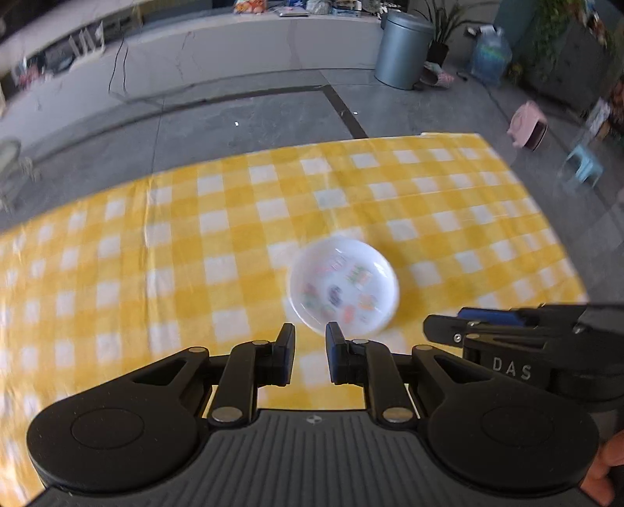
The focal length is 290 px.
Could you tell me how far apart the point at 168,261 and the point at 358,472 really are, in centimetres? A rough figure will do. Tell me briefly.
They're about 27 cm apart.

Which is nearer to us in this shot, the point at 160,296 or the point at 163,119? Tell me briefly.
The point at 160,296 is closer.

What's the range from the camera to the point at 358,472, in centimetres? A rough figure will do. Tell me briefly.
Roughly 4 cm from the viewpoint.

closer one? the point at 168,261 / the point at 332,94
Tell me briefly.
The point at 168,261 is closest.

How far back from the lens is the point at 247,190, in centimetres? A rough figure will do. Tell me briefly.
It's 32 cm away.

How far off is the point at 201,176 from whoever took this picture, in centimetres? A rough figure will do. Tell me briefly.
32 cm from the camera.

